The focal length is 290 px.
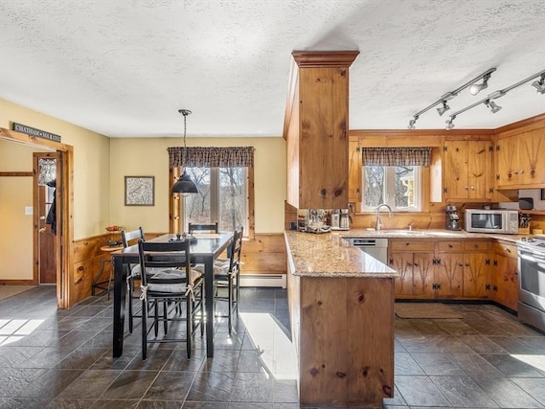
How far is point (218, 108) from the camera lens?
10.5ft

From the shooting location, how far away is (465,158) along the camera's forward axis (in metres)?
4.17

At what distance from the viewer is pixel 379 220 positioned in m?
4.39

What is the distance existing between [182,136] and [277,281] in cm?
270

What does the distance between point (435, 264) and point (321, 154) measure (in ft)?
9.00

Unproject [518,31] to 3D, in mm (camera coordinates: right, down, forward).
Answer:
(1476, -1041, 1751)

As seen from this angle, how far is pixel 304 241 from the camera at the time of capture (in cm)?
315

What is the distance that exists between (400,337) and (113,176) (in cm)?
455

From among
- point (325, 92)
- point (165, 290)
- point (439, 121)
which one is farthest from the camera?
point (439, 121)

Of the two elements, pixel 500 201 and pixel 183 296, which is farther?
pixel 500 201

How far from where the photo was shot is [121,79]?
2.44m

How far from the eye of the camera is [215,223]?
4.39m

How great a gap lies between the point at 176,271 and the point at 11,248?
3.56 m

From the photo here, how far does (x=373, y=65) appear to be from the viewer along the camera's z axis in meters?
2.20

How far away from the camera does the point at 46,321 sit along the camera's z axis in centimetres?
325

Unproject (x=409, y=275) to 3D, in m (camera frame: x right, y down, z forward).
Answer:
(1.80, 0.93, 3.84)

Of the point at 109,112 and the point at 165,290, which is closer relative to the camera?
the point at 165,290

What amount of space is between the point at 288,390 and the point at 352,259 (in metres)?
1.05

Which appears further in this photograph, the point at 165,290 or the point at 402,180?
the point at 402,180

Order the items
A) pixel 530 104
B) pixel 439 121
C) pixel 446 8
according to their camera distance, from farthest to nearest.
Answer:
pixel 439 121
pixel 530 104
pixel 446 8

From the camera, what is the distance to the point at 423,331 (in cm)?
302

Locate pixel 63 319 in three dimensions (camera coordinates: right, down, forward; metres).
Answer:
(-2.37, 1.30, 3.30)

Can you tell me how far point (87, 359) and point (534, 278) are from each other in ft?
14.3
